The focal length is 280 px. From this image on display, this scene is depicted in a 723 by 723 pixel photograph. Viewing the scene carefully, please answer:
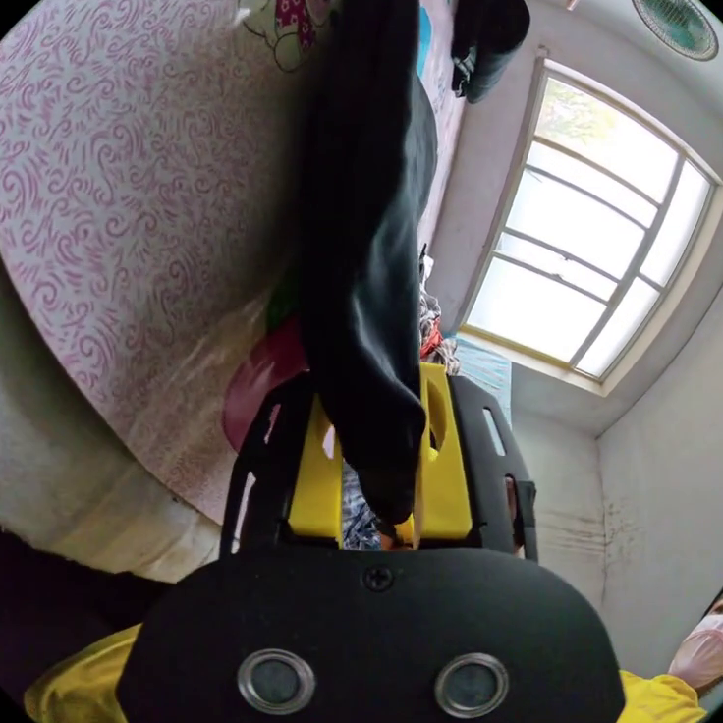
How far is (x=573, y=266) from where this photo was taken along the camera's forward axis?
6.394 feet

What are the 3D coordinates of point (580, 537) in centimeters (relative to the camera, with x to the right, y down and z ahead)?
(208.6, 167.1, 179.7)

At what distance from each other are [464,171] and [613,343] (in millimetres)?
2300

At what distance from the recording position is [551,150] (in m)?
1.47

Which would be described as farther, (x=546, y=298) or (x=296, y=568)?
(x=546, y=298)

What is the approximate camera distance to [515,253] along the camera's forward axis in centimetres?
213.6

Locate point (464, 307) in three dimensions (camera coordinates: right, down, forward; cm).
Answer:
(94.1, -49.6, 241.7)

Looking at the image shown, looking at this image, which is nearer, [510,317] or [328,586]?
[328,586]

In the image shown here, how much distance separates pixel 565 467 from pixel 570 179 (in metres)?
2.76

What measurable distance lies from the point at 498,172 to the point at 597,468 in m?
3.20

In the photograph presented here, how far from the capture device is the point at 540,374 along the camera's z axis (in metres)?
2.52

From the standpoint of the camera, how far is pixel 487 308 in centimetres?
259.0

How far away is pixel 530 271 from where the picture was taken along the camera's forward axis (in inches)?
85.29

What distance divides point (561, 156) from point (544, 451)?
279.6 centimetres

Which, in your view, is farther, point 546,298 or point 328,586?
point 546,298

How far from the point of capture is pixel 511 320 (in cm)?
256.6

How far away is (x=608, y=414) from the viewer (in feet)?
7.82

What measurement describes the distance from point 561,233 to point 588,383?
1656 mm

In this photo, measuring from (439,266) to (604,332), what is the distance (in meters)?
1.89

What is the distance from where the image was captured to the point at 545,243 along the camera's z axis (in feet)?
6.37

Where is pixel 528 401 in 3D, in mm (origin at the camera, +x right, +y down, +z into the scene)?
(1893, 440, 2769)
